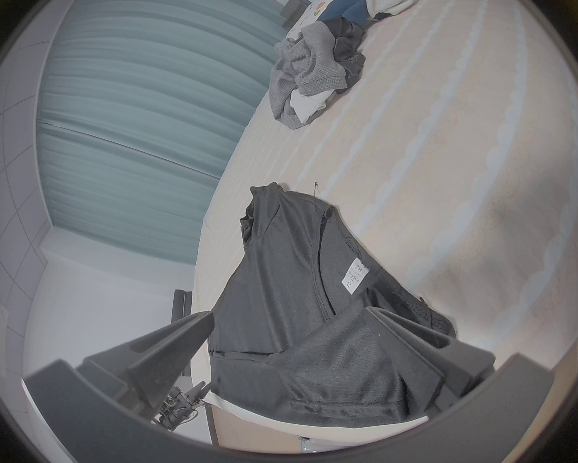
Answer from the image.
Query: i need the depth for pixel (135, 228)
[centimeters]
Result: 163.6 centimeters.
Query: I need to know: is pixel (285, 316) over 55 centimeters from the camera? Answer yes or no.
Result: No.
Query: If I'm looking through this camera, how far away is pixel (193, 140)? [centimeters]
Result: 124.1 centimeters.
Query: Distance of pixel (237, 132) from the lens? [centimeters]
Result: 131.8 centimeters.
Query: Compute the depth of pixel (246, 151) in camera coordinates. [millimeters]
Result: 751 millimeters.
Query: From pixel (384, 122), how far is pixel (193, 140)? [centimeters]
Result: 161.5 centimeters.
